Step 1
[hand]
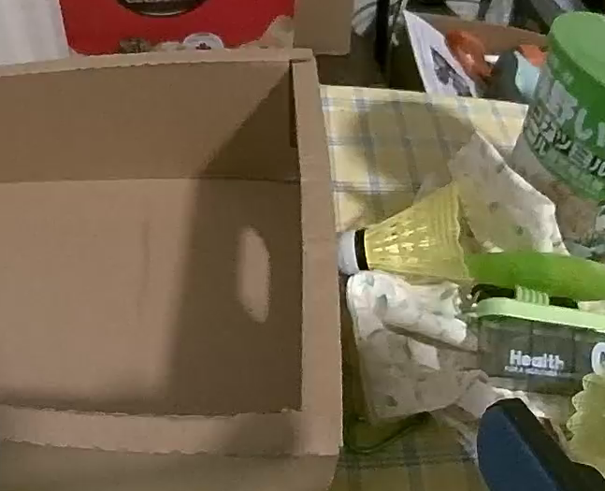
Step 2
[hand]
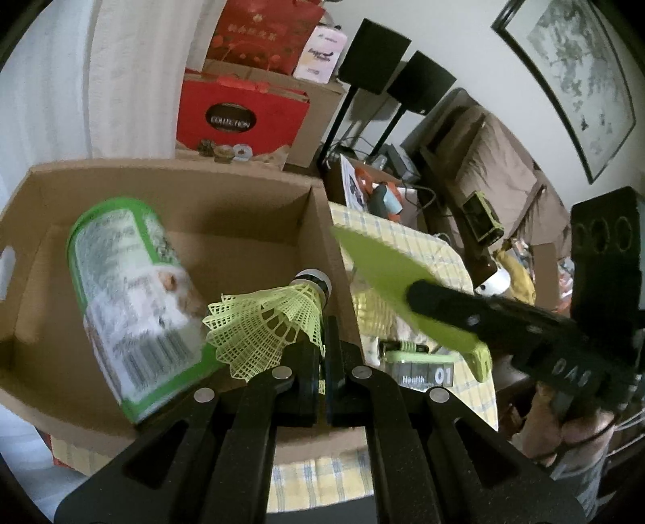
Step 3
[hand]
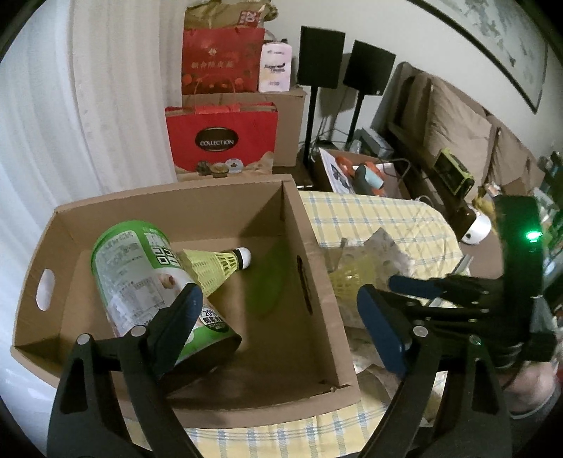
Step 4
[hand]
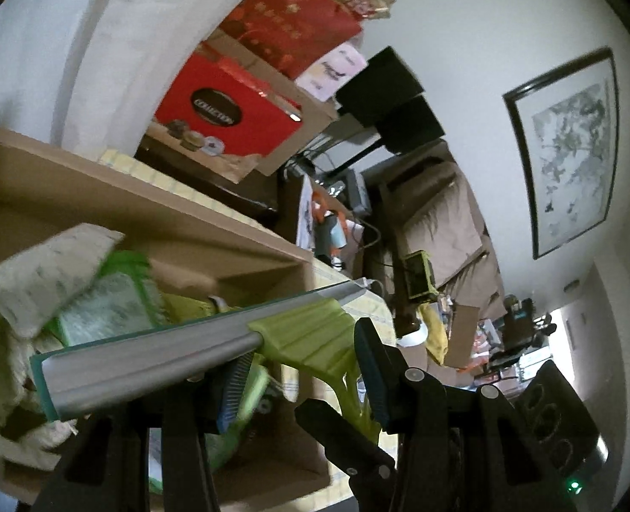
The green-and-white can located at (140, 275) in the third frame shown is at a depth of six inches.
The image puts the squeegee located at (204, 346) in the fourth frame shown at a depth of three inches.
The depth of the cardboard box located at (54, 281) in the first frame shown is thirteen inches.
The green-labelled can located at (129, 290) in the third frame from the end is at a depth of four inches.
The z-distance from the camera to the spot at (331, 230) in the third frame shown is thirteen inches.
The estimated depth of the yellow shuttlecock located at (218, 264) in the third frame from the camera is nine inches.
